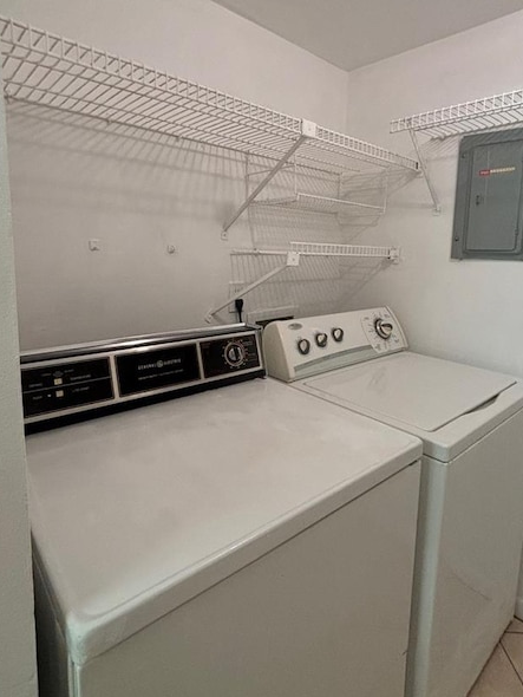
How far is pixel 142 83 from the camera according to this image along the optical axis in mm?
1010

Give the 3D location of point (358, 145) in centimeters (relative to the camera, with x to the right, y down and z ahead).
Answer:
(40, -83, 165)

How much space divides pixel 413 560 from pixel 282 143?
1.48 metres

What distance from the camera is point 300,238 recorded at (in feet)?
6.65

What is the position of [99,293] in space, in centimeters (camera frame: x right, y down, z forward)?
(-53, -19, 143)

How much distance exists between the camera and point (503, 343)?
66.1 inches

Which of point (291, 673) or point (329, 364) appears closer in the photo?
point (291, 673)

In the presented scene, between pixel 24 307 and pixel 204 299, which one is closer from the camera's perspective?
pixel 24 307

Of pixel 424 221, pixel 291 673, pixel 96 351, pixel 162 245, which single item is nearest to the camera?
pixel 291 673

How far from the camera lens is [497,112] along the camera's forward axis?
143 cm

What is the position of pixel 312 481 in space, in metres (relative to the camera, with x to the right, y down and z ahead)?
(0.11, 0.26, 0.89)

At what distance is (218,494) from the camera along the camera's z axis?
2.79 feet

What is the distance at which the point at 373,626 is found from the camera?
105 cm

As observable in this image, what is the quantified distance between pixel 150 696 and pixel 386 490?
0.56 metres

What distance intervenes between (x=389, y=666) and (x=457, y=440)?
59 cm

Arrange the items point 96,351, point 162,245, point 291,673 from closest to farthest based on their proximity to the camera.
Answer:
1. point 291,673
2. point 96,351
3. point 162,245

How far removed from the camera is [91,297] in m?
1.42

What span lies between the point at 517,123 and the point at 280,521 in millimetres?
1646

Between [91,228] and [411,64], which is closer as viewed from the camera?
[91,228]

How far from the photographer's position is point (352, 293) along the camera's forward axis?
221 cm

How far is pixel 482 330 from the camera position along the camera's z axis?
5.69 ft

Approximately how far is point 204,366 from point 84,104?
2.90 ft

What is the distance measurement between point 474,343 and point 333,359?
24.6 inches
